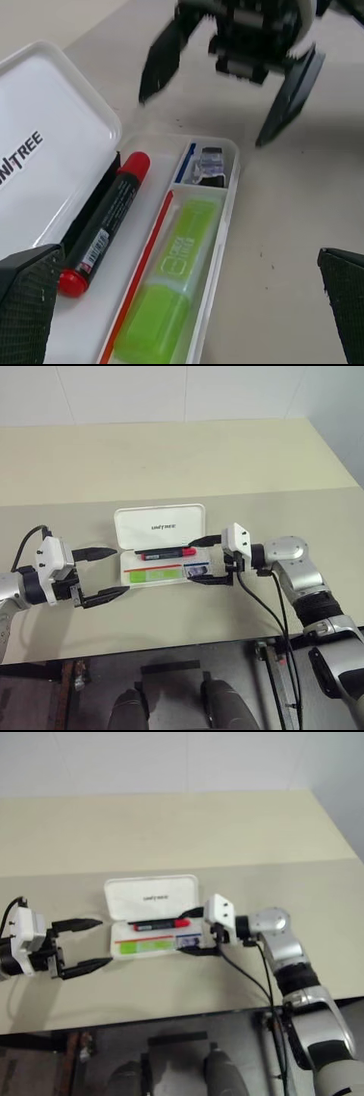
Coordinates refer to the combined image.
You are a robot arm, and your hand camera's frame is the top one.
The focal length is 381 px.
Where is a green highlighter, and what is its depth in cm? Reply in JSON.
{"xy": [170, 285], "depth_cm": 19.4}
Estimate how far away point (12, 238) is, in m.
0.198
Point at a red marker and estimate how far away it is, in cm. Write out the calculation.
Position in the image: (106, 223)
Edge pixels: (90, 216), (117, 231)
Apparent size = sqrt((117 - 90)**2 + (231 - 216)**2) = 31 px
True size ~ 1.7 cm
Distance from the camera = focal length * true size / apparent size = 381 * 1.7 / 31 = 20.9 cm
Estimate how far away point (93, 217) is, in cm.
22.3
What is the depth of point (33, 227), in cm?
20.9
